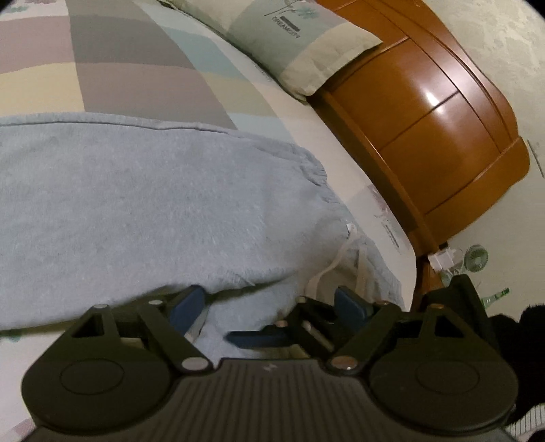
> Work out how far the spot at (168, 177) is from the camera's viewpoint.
Around 250 millimeters.
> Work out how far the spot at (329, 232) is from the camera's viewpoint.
Around 393 millimeters.
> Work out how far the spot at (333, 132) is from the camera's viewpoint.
Around 777 millimeters.
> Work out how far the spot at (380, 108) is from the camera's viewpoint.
Around 693 millimeters.
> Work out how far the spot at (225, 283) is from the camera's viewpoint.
Around 215 millimeters.
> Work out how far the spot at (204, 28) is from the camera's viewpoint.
Around 590 millimeters.
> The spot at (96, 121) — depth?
Around 213 millimeters.
